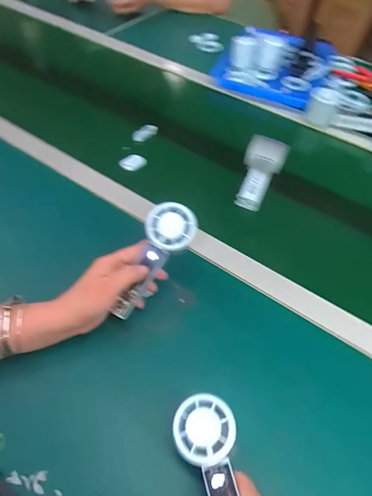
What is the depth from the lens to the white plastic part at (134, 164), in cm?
63.1
